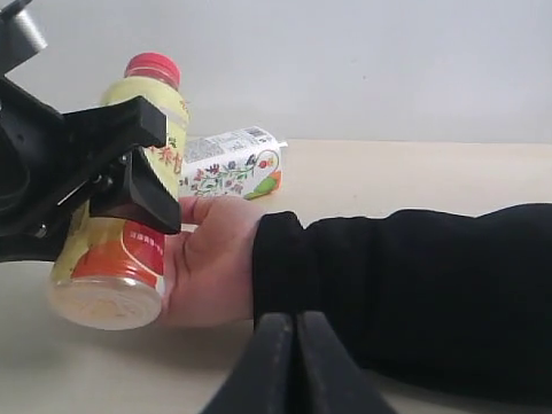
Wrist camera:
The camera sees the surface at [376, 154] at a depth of 0.660 m.
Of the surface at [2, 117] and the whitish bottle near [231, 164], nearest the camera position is the surface at [2, 117].
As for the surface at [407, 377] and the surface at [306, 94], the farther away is the surface at [306, 94].
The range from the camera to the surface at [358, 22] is 0.613 m.
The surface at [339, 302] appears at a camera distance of 0.314 m.
